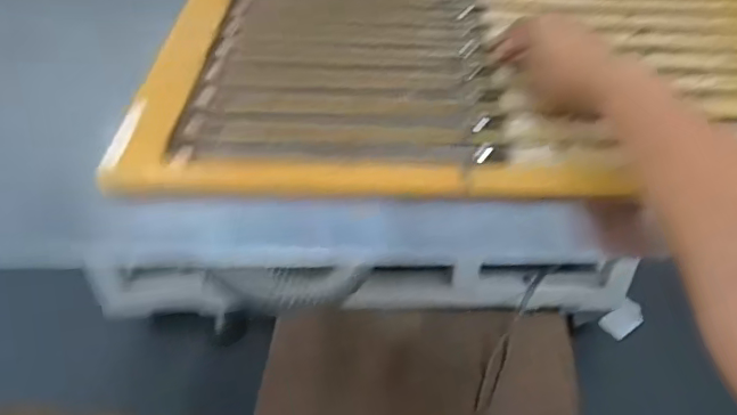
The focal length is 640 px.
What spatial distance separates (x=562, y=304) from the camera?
1.36 metres

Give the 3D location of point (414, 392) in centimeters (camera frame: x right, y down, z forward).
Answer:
(8.7, 34.4, 118.2)

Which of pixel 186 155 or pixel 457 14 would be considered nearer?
pixel 186 155

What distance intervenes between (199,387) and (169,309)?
18.7cm

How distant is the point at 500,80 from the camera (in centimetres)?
58.8

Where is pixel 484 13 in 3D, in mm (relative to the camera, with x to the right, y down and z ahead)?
(126, -206, 684)

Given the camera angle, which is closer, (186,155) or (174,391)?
(186,155)

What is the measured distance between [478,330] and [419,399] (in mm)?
183

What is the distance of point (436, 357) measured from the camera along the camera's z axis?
1.22m

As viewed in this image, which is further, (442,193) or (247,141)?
(247,141)

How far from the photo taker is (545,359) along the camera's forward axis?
1189 millimetres

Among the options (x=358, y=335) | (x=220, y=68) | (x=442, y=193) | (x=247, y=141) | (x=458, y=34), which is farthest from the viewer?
(x=358, y=335)

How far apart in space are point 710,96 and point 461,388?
741 millimetres

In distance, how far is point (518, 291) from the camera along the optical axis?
1.29 m

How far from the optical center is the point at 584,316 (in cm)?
136.4

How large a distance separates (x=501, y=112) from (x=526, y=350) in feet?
2.50

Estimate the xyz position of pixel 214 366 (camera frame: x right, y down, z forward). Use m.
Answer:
(-0.325, 0.347, 1.453)

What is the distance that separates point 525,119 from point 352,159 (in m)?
0.15

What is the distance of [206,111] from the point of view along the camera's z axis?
0.55m

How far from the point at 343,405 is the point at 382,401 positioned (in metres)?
0.07

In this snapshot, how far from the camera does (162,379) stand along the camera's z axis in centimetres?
141.0

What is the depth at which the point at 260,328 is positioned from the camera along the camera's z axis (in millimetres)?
1483

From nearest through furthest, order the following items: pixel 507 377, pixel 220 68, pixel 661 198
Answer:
pixel 661 198
pixel 220 68
pixel 507 377
